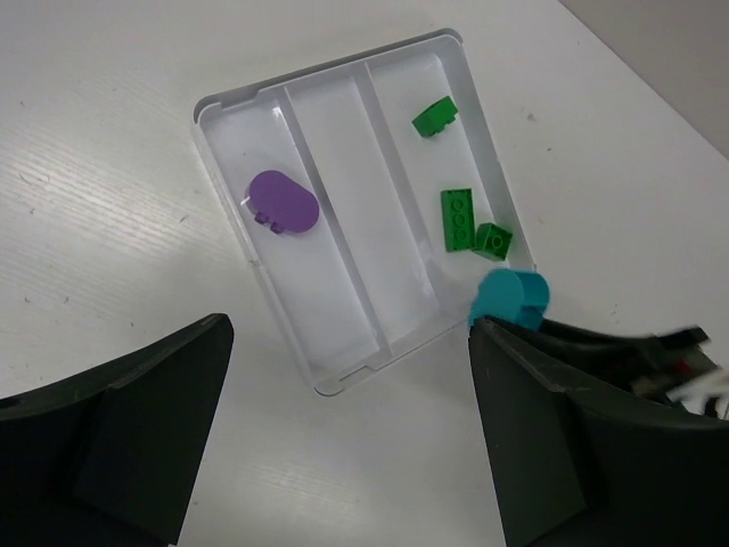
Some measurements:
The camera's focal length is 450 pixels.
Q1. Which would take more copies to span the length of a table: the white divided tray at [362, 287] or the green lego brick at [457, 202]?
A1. the green lego brick

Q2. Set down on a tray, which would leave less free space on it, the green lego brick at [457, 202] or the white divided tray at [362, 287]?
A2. the white divided tray

